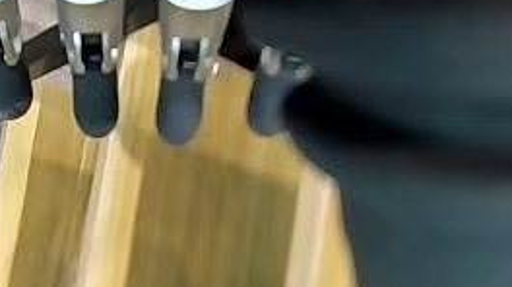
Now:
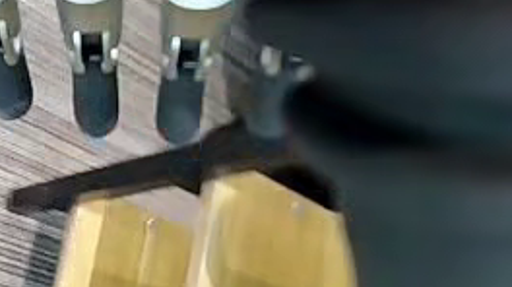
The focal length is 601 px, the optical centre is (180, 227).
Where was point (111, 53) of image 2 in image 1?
on the gripper
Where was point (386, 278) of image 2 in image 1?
on the gripper
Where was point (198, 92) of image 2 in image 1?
on the gripper
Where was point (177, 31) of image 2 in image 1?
on the gripper
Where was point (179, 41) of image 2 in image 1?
on the gripper
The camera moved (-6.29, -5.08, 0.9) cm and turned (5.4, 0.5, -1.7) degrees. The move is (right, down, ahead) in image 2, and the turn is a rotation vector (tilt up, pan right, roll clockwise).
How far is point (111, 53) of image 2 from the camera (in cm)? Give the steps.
Same point in image 1: it moves with the camera, so can't triangulate
Depth ≈ 15.4 cm
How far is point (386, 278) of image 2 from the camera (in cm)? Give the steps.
Same point in image 1: it moves with the camera, so can't triangulate
Depth ≈ 7.2 cm
